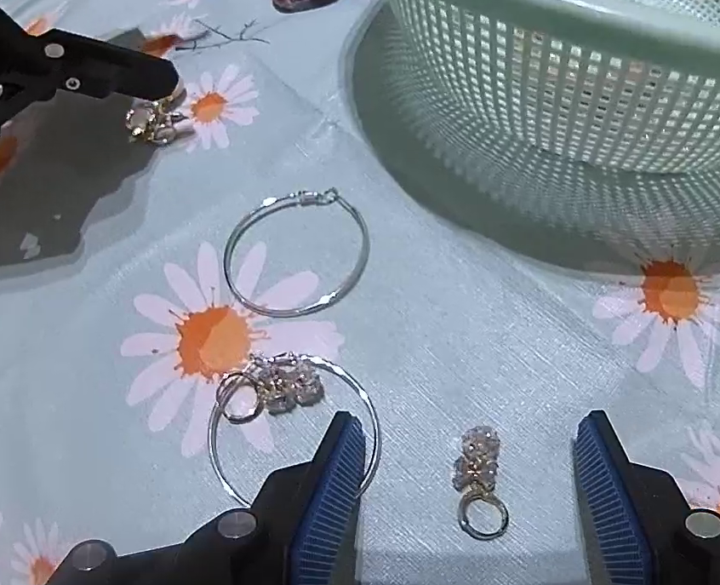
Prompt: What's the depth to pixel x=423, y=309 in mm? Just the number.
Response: 143

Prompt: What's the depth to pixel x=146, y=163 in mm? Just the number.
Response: 188

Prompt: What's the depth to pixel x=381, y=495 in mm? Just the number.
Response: 118

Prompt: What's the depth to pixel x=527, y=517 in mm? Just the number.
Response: 109

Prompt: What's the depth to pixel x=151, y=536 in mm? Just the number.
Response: 119

